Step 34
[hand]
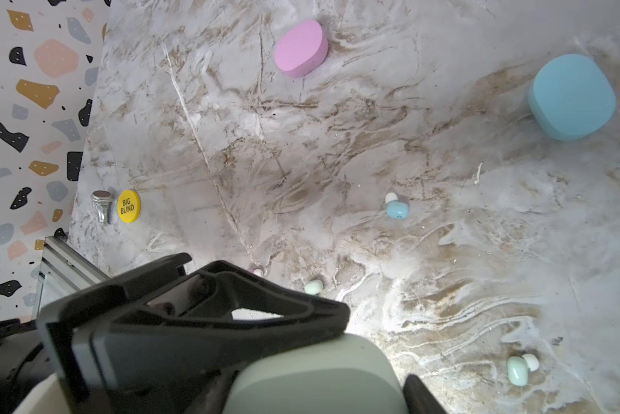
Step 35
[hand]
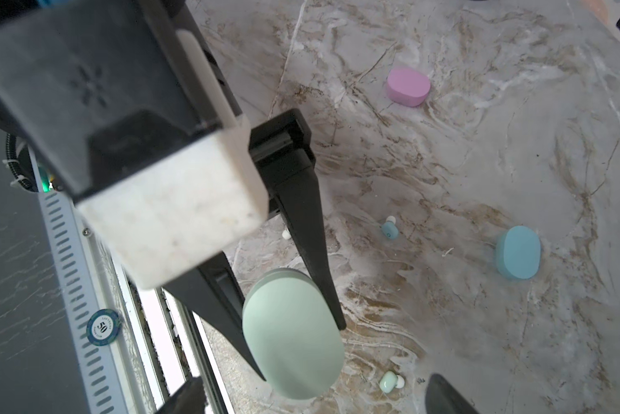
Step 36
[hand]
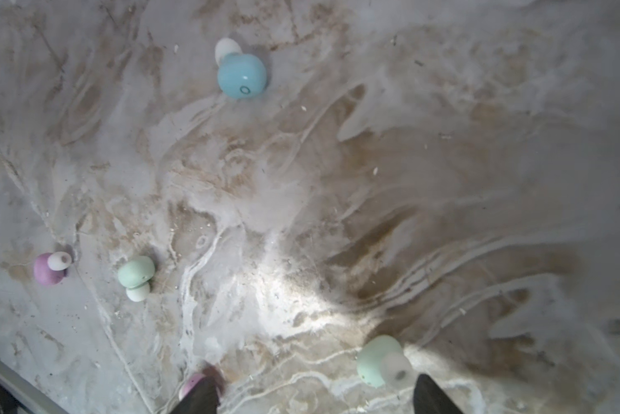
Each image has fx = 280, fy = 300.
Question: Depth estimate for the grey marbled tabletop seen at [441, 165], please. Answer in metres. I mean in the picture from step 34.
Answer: 0.27 m

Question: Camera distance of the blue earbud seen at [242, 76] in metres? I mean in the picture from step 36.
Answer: 0.12 m

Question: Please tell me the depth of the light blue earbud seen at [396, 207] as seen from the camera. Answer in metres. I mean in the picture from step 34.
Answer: 0.27 m

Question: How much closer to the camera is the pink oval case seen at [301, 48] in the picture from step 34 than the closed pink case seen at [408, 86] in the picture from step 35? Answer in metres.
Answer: 0.08 m

